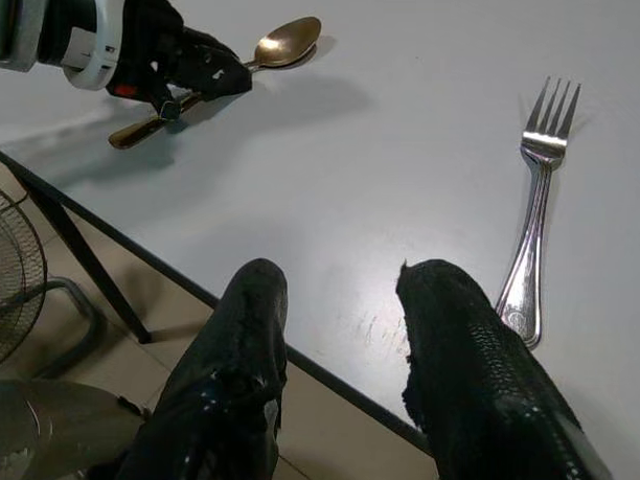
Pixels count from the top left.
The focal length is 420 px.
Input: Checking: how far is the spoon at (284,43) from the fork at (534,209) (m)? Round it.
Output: 0.22 m.
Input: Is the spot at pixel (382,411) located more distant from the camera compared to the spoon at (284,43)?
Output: No.
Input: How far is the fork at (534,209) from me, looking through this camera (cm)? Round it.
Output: 21 cm.
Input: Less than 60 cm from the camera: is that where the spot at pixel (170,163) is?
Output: Yes.
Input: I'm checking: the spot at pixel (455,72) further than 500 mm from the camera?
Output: No.
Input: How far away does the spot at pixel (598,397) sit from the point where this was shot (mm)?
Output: 159 mm.
